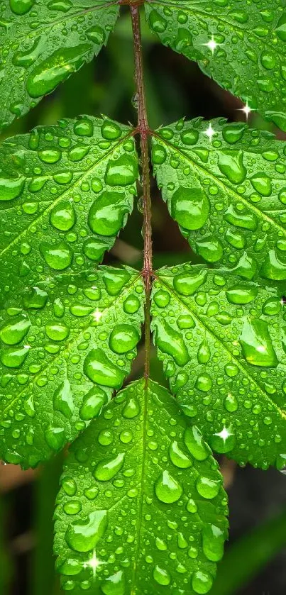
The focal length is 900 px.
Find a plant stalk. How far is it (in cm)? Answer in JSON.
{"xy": [144, 171], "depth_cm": 11.2}
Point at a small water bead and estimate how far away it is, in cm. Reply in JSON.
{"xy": [86, 531], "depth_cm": 10.3}
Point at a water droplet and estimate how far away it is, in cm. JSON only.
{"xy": [56, 69], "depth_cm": 11.1}
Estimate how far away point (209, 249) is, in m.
0.108
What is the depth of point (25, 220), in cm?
10.8
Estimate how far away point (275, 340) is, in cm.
10.7
